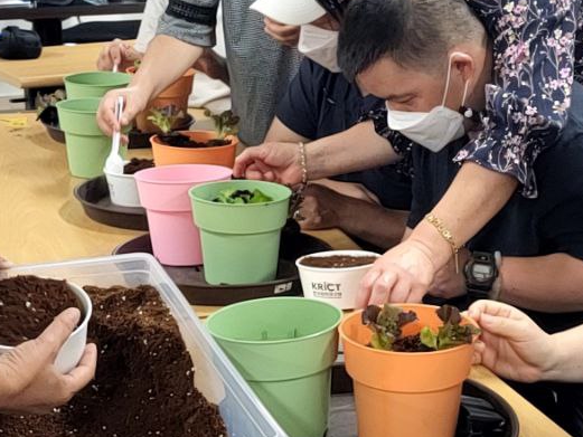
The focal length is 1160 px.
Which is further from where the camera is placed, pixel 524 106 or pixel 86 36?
pixel 86 36

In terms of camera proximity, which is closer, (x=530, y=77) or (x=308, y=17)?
(x=530, y=77)

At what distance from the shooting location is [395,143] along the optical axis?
2.14m

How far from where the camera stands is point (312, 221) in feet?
7.07

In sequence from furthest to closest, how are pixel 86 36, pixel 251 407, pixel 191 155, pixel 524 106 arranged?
pixel 86 36 > pixel 191 155 > pixel 524 106 > pixel 251 407

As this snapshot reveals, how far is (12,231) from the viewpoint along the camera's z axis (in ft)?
7.06

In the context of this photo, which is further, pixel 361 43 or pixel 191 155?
pixel 191 155

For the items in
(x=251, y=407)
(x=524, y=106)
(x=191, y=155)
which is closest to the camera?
(x=251, y=407)

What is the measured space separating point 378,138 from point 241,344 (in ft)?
3.61

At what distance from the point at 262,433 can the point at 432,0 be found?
83 centimetres

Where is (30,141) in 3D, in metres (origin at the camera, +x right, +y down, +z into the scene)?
(-0.63, -0.19, 2.88)

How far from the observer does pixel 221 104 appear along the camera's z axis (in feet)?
10.6

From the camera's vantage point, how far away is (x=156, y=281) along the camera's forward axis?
4.91ft

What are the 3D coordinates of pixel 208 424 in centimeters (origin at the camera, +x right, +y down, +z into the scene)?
(-8, 20, 114)

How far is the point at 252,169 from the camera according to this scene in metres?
2.14

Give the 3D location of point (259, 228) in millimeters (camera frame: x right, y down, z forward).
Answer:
(-47, 15, 1720)

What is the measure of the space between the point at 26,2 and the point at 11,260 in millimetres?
3241

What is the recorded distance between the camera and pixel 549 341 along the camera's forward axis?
1.50m

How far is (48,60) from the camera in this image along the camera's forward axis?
12.6 ft

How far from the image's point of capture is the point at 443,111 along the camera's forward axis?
176 cm

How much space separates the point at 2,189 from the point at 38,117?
0.62 m

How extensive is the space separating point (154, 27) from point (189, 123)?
3.30 feet

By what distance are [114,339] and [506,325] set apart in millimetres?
491
